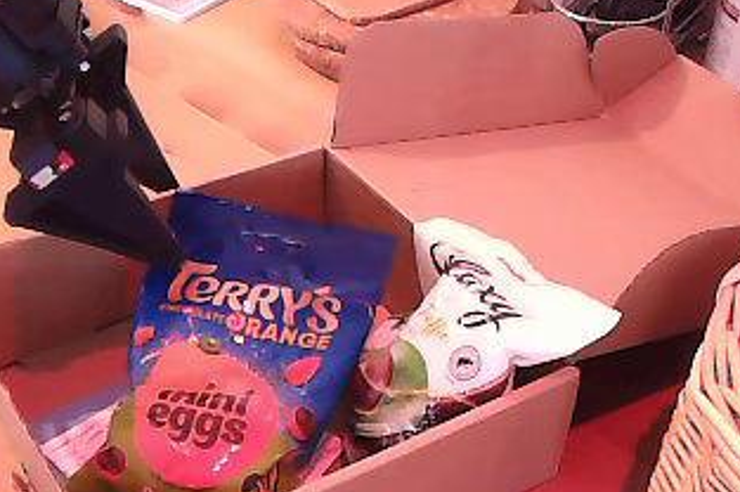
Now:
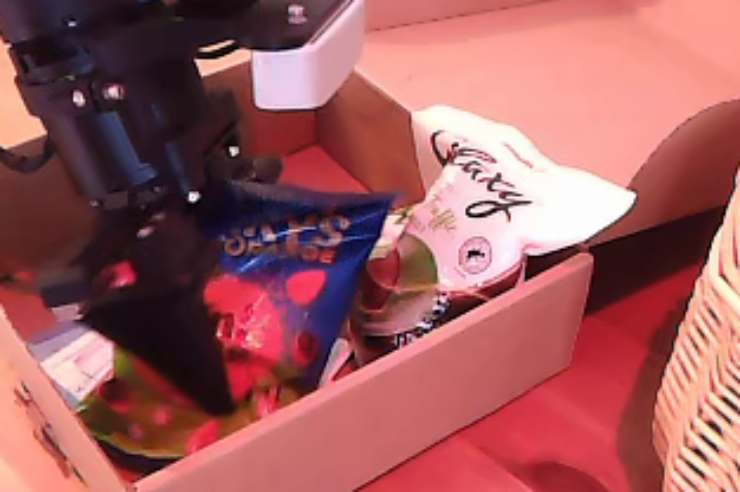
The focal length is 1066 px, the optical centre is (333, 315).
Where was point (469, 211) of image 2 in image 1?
[461, 321]
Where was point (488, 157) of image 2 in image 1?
[482, 270]
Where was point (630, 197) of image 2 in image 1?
[615, 316]
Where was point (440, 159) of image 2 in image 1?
[438, 270]
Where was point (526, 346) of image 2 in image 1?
[515, 452]
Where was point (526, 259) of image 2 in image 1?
[514, 369]
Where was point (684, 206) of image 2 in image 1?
[668, 320]
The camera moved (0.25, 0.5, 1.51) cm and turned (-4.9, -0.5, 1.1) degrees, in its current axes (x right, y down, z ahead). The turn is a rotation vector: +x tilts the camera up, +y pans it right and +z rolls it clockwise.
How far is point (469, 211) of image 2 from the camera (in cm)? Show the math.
In image 1: (461, 321)
Lens distortion: small
Without the rotation = (461, 321) rotated by (4.9, 0.5, -1.1) degrees = (470, 227)
Parallax in y = 227 - 211 = 16 px
Pixels from centre = 227 - 315 = -88 px
Depth = (focal length * move down - pixels from centre * move ahead) / parallax = (1066 * 0.5 - (-88) * 1.51) / 16 = (533 - (-132.88)) / 16 = 665.88 / 16 = 41.6 cm
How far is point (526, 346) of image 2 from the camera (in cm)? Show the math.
In image 1: (515, 452)
Lens distortion: small
Without the rotation = (515, 452) rotated by (4.9, 0.5, -1.1) degrees = (525, 357)
Parallax in y = 357 - 346 = 11 px
Pixels from centre = 357 - 315 = 42 px
Depth = (focal length * move down - pixels from centre * move ahead) / parallax = (1066 * 0.5 - 42 * 1.51) / 11 = (533 - 63.42) / 11 = 469.58 / 11 = 42.7 cm
